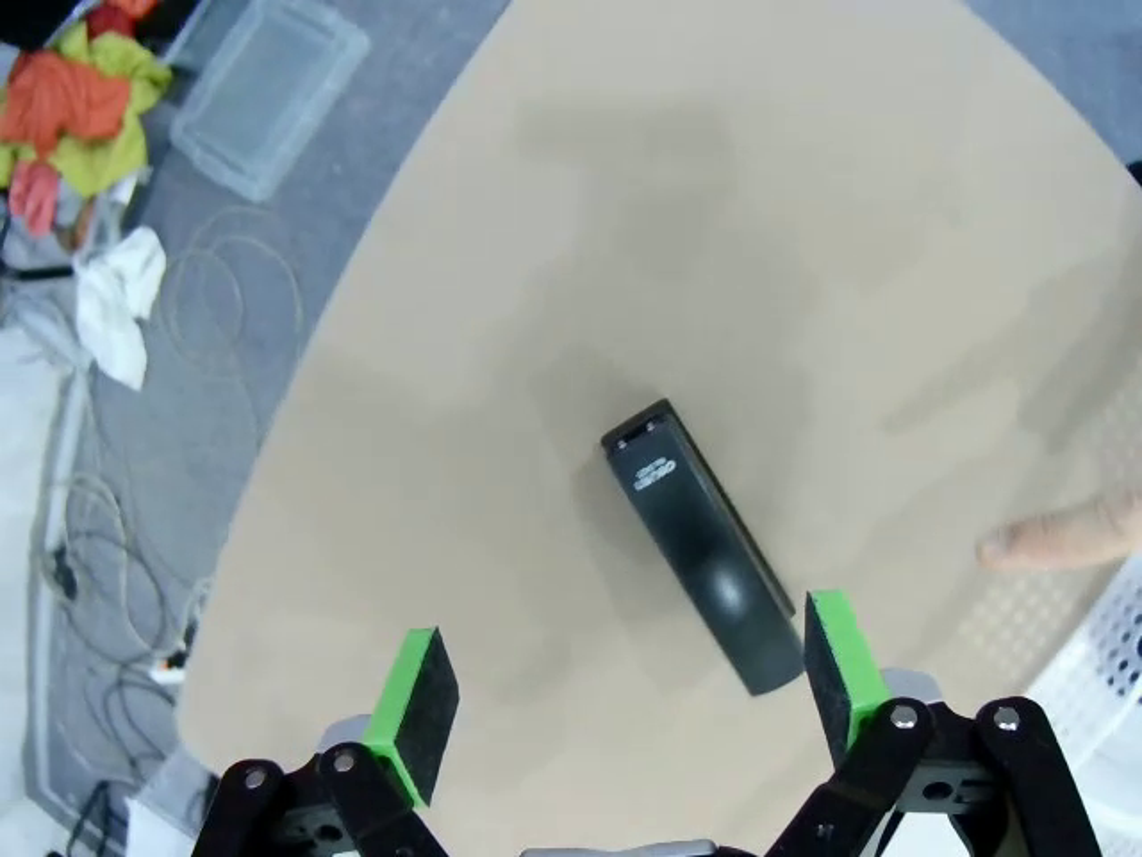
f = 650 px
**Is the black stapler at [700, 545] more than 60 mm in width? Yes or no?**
no

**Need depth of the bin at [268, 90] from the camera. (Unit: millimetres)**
Close to 1047 mm.

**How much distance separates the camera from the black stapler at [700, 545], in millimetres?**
228 mm from the camera.

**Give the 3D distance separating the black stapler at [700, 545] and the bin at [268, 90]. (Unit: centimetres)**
Just about 126.6 cm.

